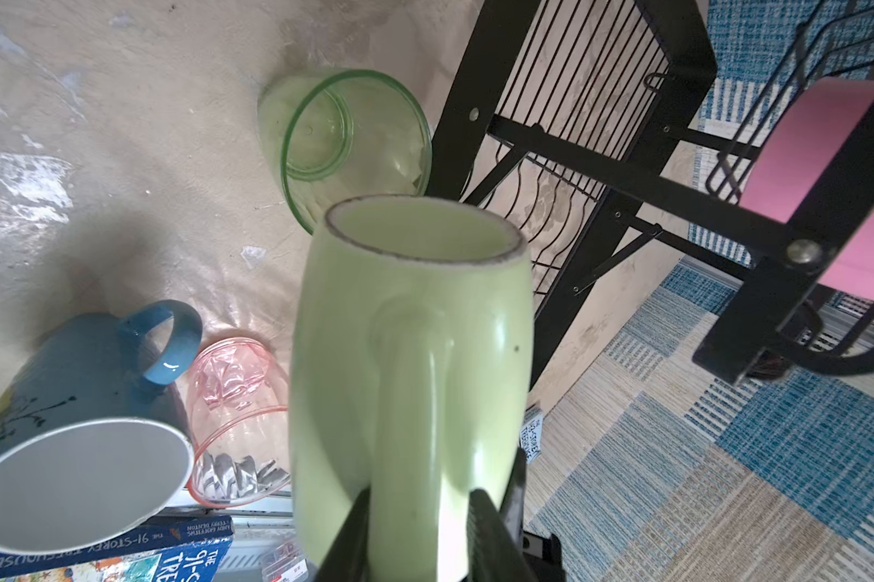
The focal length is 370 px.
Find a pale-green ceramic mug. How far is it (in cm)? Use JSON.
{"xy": [385, 327], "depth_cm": 7.8}
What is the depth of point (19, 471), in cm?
18.2
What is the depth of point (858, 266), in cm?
17.6
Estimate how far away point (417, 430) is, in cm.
7.0
